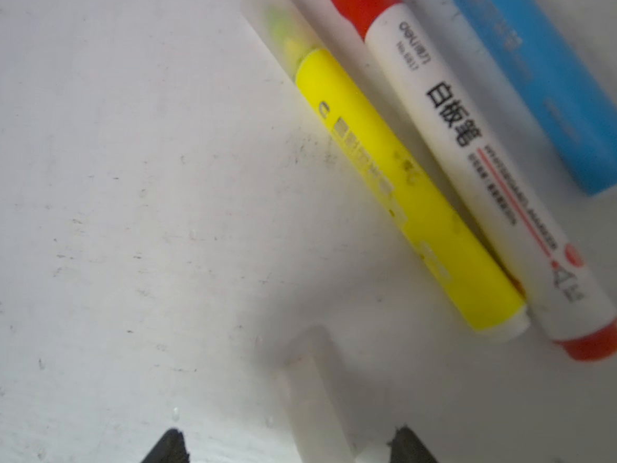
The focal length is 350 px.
1. Reading the picture as a north-up map, is the loose translucent pen cap at pixel 314,415 further south than the blue pen at pixel 539,72? Return JSON.
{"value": "yes"}
2. If a robot told to pick up whichever of the blue pen at pixel 539,72 or the loose translucent pen cap at pixel 314,415 is on the right grabbed the wrong one, which did it grab? Return JSON.
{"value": "the loose translucent pen cap"}
3. In a top-to-bottom list of what's in the photo, would the loose translucent pen cap at pixel 314,415 be placed after the blue pen at pixel 539,72? Return JSON.
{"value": "yes"}
4. Which side edge of the image does the blue pen at pixel 539,72 manage to be nearer to than the loose translucent pen cap at pixel 314,415, left or right? Return JSON.
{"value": "right"}
5. Seen from the camera, would moving rightward make the gripper's sideways miss of the white-barrelled pen at pixel 474,152 worse? Return JSON.
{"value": "no"}
